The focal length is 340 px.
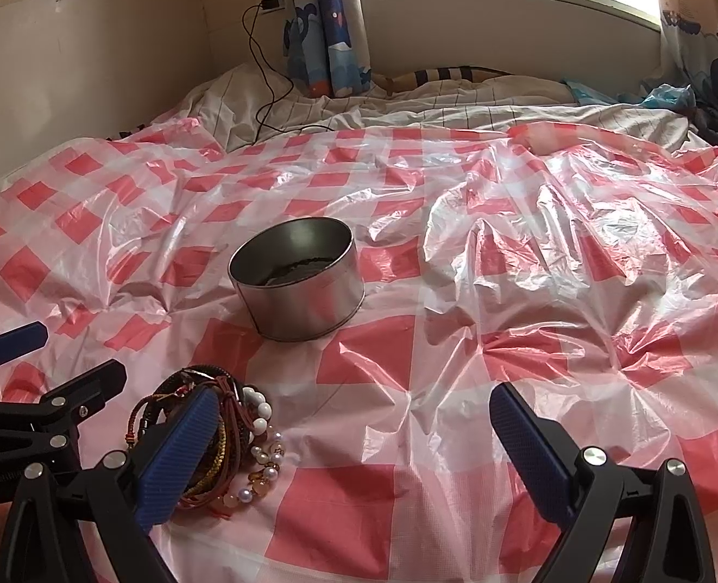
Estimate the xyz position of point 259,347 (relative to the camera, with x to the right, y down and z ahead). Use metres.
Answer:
(-0.074, 0.041, 0.239)

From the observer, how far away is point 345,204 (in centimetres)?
39.7

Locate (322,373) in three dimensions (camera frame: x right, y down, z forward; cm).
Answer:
(-2.2, 5.0, 20.0)

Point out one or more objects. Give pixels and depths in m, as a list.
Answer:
- plastic sheet [461,502]: 0.119 m

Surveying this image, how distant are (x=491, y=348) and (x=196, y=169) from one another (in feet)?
2.169

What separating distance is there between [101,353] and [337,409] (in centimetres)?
22.6

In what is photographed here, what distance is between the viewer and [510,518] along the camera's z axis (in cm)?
11.0

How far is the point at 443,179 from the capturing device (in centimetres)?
41.7

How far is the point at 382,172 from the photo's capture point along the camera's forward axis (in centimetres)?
47.6

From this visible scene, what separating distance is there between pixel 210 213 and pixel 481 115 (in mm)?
605

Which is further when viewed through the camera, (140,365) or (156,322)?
(156,322)

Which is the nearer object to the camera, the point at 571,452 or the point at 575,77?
the point at 571,452

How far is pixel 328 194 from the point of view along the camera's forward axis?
430 millimetres

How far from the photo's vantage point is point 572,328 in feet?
0.665

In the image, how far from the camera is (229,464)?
0.143 meters

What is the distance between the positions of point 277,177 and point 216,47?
978 millimetres

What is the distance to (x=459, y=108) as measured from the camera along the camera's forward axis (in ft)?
2.262

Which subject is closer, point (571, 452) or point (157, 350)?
point (571, 452)
